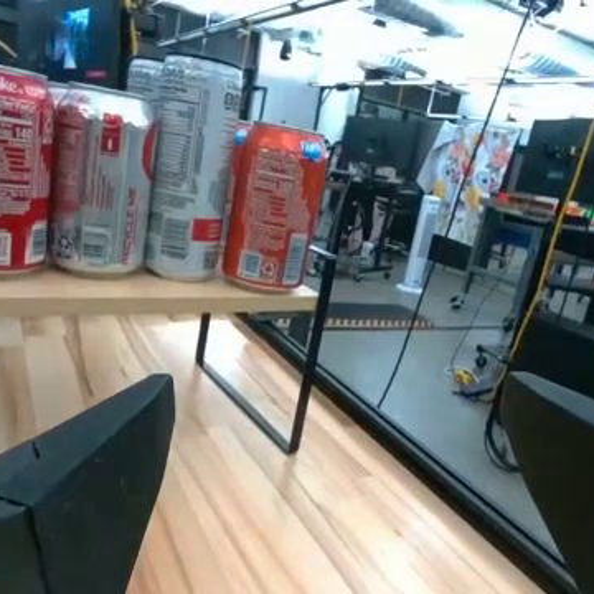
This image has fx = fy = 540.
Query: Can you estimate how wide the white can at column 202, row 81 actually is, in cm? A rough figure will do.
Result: 5
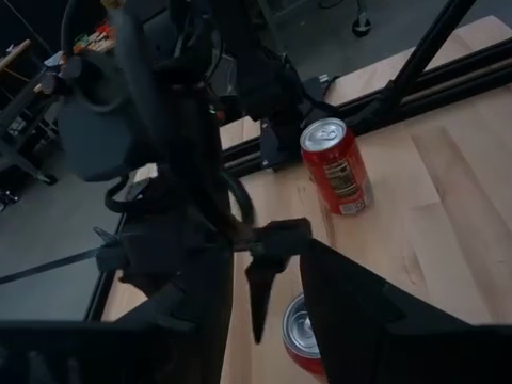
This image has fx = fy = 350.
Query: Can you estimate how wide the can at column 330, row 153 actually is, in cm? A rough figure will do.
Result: 6
